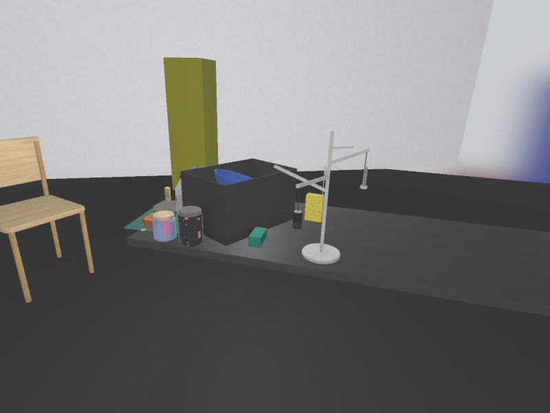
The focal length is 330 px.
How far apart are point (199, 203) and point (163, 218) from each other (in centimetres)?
14.0

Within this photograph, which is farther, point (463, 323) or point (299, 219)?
point (463, 323)

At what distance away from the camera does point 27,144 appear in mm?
2081

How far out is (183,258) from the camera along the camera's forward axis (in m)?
2.439

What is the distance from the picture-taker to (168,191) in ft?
5.078

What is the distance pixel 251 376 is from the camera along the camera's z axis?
147.6 cm

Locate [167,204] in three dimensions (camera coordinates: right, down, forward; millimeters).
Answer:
(-490, -8, 1524)

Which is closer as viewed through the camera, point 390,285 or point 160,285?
point 390,285

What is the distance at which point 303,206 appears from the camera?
5.245 feet

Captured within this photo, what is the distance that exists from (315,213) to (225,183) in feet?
1.138

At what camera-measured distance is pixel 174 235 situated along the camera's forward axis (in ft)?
3.960

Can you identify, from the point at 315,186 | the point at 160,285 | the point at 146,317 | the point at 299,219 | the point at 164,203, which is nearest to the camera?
the point at 299,219

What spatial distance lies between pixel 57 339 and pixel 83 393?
0.416 m

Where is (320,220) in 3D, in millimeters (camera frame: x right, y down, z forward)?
(160, 50, 1189)

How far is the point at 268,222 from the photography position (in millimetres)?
1319

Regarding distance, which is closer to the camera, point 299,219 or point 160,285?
point 299,219

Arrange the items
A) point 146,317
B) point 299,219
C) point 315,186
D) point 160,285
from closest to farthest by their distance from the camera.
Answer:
point 299,219
point 315,186
point 146,317
point 160,285

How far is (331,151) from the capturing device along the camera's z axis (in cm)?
101.3

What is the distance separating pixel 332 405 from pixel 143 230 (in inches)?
40.35

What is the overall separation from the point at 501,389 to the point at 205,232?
1.442m

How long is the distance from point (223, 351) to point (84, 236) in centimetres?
120.3

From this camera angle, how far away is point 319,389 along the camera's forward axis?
4.675 feet

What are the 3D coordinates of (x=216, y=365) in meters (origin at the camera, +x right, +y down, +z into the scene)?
(-0.265, 0.725, 1.523)
